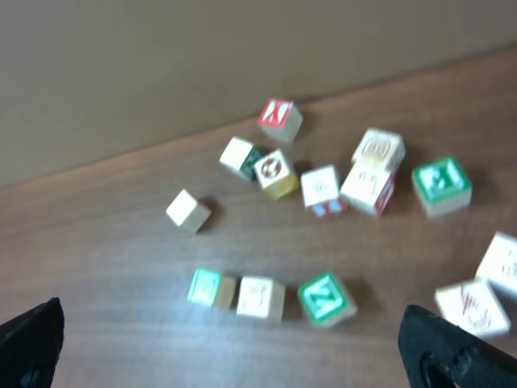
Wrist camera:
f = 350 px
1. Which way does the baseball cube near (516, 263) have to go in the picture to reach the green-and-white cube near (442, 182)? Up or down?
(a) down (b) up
b
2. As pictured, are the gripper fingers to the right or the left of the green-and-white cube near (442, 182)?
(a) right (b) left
b
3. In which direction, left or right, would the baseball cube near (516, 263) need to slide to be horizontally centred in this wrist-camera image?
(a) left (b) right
a
